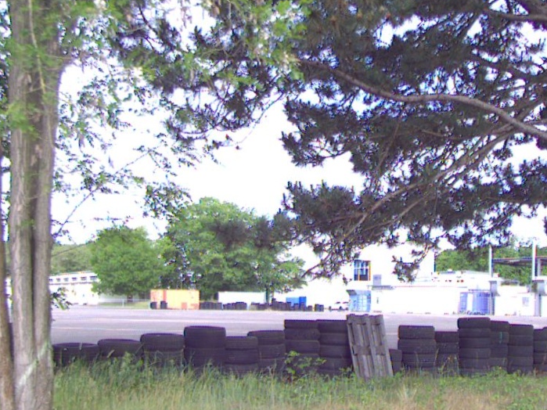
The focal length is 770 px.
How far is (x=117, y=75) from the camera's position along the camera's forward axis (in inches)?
118

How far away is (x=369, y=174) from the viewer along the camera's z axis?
10.1 metres

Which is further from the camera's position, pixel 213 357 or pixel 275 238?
pixel 213 357

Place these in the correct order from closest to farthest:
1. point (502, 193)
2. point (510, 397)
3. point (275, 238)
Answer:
1. point (510, 397)
2. point (275, 238)
3. point (502, 193)

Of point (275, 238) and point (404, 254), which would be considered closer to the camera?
point (275, 238)

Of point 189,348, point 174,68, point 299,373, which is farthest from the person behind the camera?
point 299,373

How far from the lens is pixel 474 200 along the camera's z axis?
13.0 meters

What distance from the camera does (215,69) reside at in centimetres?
306

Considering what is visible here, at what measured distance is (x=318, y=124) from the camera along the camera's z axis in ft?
31.4

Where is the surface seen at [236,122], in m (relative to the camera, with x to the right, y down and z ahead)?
(-0.41, -0.89, 8.94)

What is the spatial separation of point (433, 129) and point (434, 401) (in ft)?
13.0

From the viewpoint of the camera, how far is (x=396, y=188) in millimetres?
11000

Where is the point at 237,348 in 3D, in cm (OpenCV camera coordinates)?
(-54, 207, 1144)

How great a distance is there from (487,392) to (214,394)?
3.22 metres

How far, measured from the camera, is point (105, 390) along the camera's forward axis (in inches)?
335

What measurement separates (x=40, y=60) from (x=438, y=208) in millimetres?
11151

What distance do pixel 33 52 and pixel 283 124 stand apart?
7121 millimetres

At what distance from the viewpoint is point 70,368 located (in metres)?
8.10

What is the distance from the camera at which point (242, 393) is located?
9.05 m

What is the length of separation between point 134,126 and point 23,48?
2757 millimetres

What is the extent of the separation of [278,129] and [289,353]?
378 cm

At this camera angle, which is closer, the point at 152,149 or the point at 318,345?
the point at 152,149

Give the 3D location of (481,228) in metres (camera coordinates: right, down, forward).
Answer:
(4.08, 0.45, 15.09)
